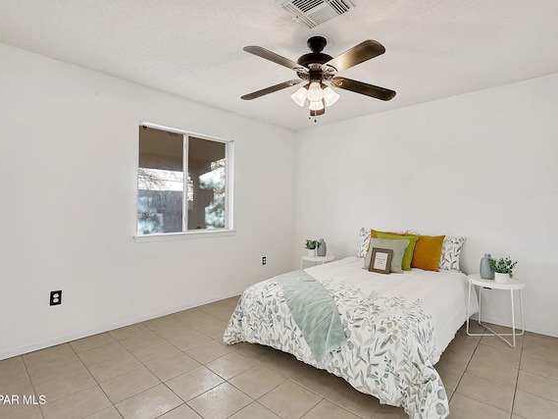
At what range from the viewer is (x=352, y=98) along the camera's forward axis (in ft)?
11.1

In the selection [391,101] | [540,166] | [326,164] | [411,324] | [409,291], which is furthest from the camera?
[326,164]

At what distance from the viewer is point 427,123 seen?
346cm

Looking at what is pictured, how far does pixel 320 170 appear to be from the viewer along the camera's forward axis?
456cm

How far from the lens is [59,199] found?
2708 mm

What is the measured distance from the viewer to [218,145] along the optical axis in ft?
13.3

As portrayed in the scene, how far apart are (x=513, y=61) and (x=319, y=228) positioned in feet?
9.67

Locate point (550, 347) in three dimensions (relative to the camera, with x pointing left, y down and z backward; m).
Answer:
(-2.33, 1.19, -2.47)

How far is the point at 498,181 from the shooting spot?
2974 mm

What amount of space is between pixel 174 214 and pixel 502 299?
12.0ft

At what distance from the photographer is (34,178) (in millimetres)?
2591

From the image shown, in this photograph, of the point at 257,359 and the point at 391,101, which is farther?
the point at 391,101

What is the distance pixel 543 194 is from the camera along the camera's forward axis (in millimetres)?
2729

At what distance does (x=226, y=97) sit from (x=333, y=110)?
4.50 ft

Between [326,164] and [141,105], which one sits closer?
[141,105]

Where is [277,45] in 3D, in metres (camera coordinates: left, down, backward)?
(0.01, -1.26, -2.31)

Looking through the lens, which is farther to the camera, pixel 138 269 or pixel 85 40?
pixel 138 269

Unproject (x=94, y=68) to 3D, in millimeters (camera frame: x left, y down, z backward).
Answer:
(1681, -1294, -2819)

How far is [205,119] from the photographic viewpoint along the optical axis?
3741 millimetres

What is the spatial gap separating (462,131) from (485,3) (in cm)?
166

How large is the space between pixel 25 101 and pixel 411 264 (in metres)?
3.86

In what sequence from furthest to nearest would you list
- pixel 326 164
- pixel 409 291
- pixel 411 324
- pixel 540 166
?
1. pixel 326 164
2. pixel 540 166
3. pixel 409 291
4. pixel 411 324

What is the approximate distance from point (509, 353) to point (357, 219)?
2.17 meters
